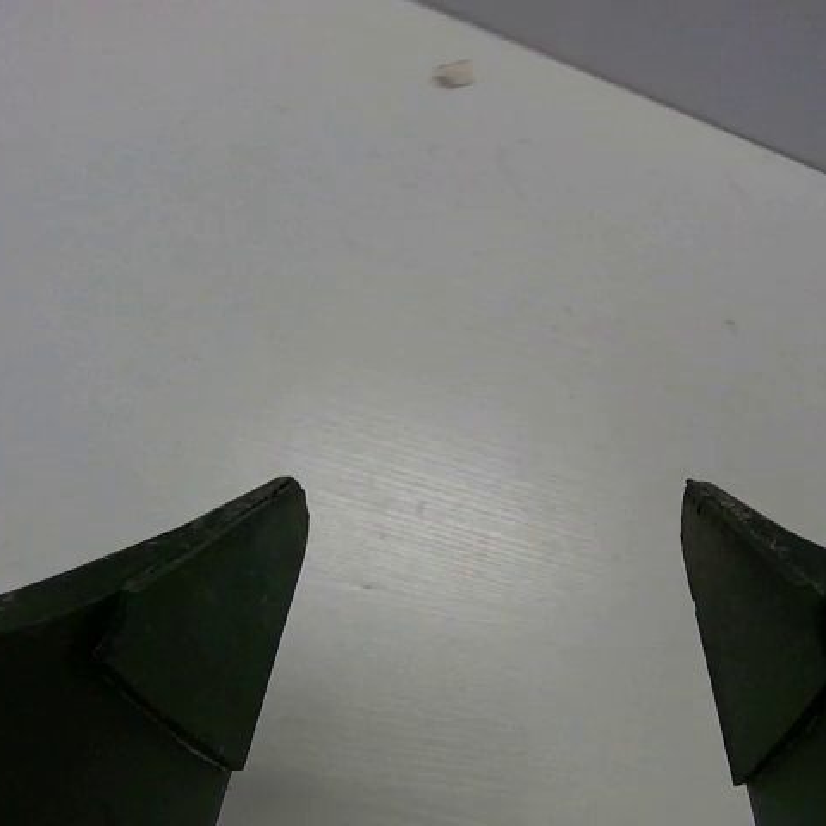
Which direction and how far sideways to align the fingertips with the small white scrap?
Left: 4.2 cm
